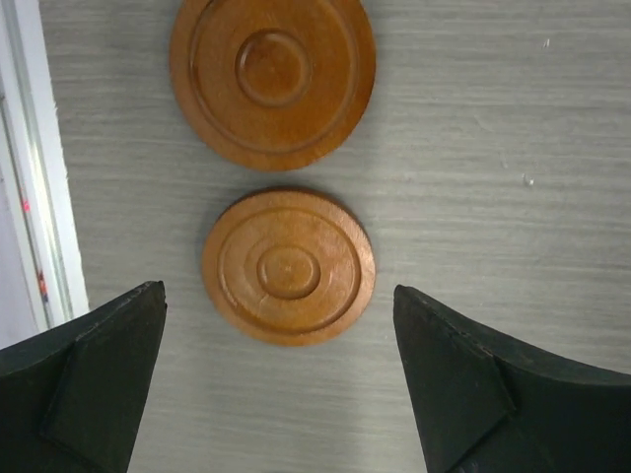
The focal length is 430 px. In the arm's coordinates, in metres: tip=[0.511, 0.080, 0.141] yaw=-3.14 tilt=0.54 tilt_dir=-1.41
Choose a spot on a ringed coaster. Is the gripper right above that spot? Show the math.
Ringed coaster: at (271, 58)
Going straight down, the gripper lands at: (298, 207)
Gap right in the picture ≈ -0.015 m
Gap up in the picture ≈ 0.082 m
Picture right, in the arm's axes = (cos(yaw), sin(yaw)) = (cos(-3.14), sin(-3.14)) = (-1.000, -0.002)
Picture up, in the arm's axes = (-sin(yaw), cos(yaw)) = (0.002, -1.000)
Move = gap right · picture right + gap up · picture up = -0.015 · (-1.000, -0.002) + 0.082 · (0.002, -1.000) = (0.015, -0.082) m
Goal = tip + move = (0.511, 0.080) + (0.015, -0.082) = (0.526, -0.002) m
Distance to move = √(0.015² + (-0.082)²) = 0.083 m
Lined up (within 0.02 m)? 0.083 ≥ 0.02, so no
